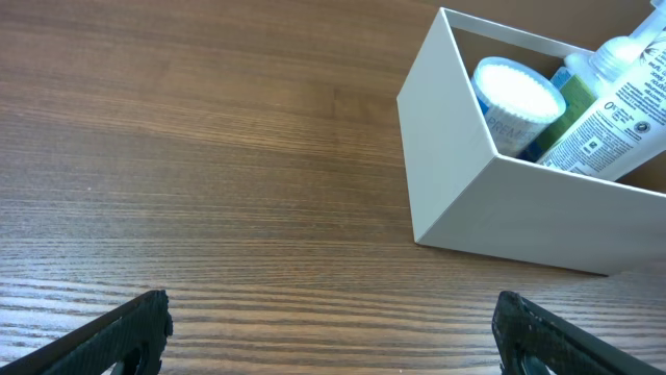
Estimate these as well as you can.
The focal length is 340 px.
At which pixel can you see the box, and how far away, in inches? [520, 209], 8.5 in
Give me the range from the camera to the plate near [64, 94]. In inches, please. not in this picture
